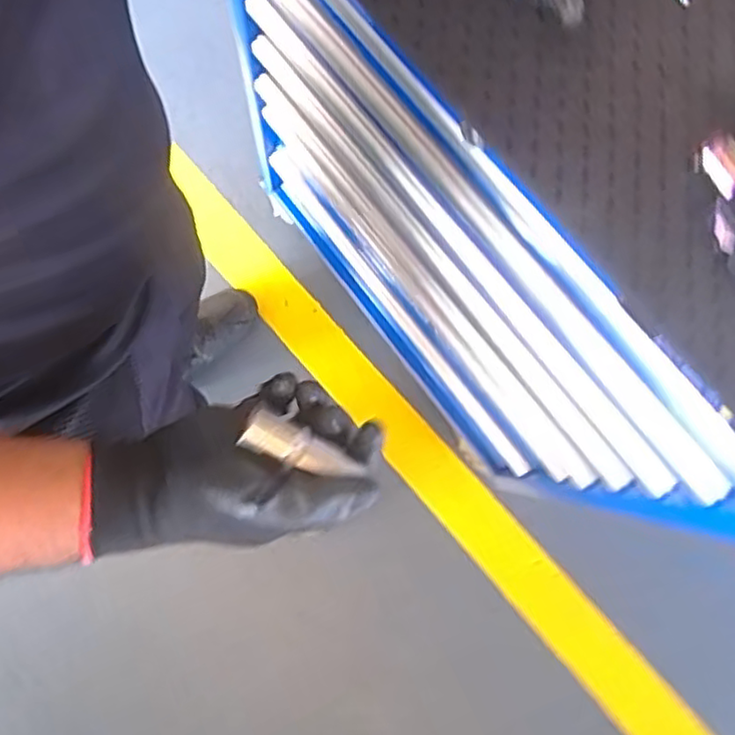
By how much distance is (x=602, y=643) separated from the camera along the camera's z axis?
1365 millimetres

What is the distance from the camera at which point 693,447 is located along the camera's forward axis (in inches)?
21.16

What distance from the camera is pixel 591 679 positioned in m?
1.368

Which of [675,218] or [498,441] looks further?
[498,441]

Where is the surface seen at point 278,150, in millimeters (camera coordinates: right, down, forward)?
(-140, -343, 1011)

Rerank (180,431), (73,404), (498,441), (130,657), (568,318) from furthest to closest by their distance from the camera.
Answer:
(130,657) > (498,441) > (568,318) > (73,404) > (180,431)

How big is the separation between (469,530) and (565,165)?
40.61 inches

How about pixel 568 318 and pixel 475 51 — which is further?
pixel 568 318

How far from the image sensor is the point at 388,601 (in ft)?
4.759

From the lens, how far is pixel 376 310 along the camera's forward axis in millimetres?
1141

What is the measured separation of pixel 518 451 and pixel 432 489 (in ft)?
1.335

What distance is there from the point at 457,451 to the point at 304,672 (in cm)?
50.9

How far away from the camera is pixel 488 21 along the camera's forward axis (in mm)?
426

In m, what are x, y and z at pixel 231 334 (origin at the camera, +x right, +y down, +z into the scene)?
(-0.278, -0.074, 1.353)

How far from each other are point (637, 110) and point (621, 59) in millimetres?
39

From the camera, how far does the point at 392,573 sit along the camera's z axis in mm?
1466

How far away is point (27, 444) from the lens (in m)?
0.366

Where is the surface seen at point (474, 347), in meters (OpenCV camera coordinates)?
(0.119, -0.029, 0.788)

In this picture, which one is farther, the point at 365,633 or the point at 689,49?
the point at 365,633

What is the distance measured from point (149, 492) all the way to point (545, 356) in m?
0.395

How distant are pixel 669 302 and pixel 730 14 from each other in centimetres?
20.5

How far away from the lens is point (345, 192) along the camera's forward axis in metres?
0.807

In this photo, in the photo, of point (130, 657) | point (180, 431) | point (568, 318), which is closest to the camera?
point (180, 431)
